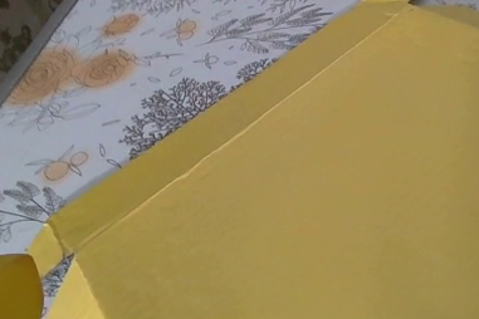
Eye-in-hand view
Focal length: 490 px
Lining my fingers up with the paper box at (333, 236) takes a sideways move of 2 centimetres right.
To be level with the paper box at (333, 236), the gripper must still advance 7 centimetres.
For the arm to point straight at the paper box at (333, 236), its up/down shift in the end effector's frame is 5 centimetres down.
